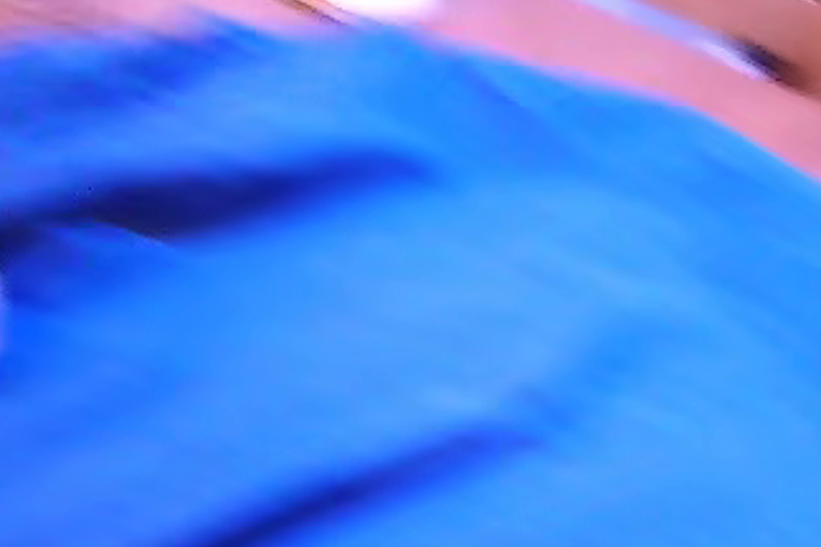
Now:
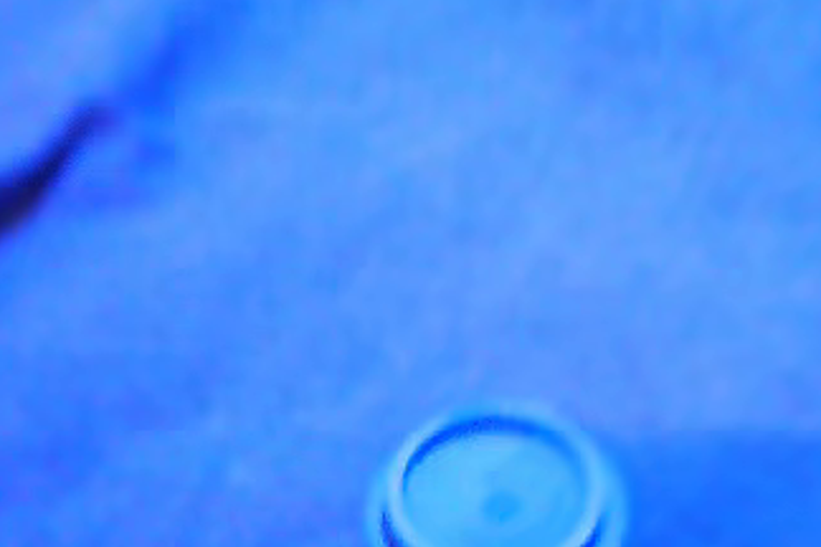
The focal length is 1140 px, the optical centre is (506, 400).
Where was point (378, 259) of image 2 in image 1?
[701, 525]
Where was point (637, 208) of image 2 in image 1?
out of view
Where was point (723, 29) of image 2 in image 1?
out of view
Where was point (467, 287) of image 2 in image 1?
out of view
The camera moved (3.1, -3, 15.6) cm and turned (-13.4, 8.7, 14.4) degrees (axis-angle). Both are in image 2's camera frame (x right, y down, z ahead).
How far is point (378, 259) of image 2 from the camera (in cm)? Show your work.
Same point in image 1: (701, 525)
Lens distortion: small
With the camera's turn undone = (701, 525) rotated by (13.4, -8.7, -14.4) degrees = (519, 229)
Disparity in x = 519 - 378 = 141 px
Pixels from centre = 519 - 506 = 13 px
Depth = (focal length · move right - pixels from centre · move ahead) / disparity = (1140 · 3.1 - 13 · 15.6) / 141 = (3534 - 202.8) / 141 = 3331.2 / 141 = 23.6 cm
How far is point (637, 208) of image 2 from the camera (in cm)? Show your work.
Same point in image 1: out of view, so can't triangulate
Depth ≈ 25.3 cm
